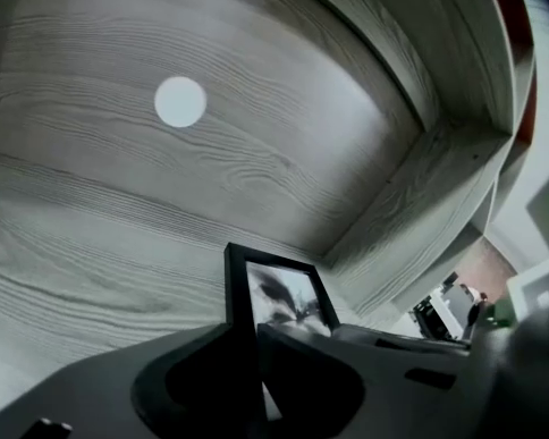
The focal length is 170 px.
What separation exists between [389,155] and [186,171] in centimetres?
27.9

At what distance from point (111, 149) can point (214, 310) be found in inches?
7.45

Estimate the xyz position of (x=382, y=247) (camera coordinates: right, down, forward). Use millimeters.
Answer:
(159, 38, 236)

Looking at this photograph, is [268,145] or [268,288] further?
[268,145]

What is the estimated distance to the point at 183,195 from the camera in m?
0.18

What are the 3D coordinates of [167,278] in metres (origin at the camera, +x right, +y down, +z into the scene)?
(-0.079, 0.043, 0.106)

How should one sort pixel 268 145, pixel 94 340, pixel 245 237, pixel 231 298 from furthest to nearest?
1. pixel 245 237
2. pixel 268 145
3. pixel 231 298
4. pixel 94 340

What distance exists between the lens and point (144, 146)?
139 millimetres

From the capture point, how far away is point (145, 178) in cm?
15.4

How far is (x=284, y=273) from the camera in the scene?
6.13 inches

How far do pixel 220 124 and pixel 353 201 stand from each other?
0.21 meters

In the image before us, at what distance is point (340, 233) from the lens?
296mm

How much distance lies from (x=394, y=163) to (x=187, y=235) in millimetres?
308

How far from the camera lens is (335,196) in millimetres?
250

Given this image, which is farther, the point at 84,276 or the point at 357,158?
the point at 357,158

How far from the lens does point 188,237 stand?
0.15 m

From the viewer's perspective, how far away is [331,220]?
0.27 meters

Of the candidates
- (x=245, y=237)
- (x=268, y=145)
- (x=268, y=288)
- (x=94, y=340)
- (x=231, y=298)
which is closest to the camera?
(x=94, y=340)

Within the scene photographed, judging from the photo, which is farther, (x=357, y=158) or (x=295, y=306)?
(x=357, y=158)

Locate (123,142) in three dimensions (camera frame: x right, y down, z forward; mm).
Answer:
(-147, -84, 127)

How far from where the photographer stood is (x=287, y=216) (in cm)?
24.3

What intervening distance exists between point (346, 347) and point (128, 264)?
143 millimetres

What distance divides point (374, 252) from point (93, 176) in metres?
0.38
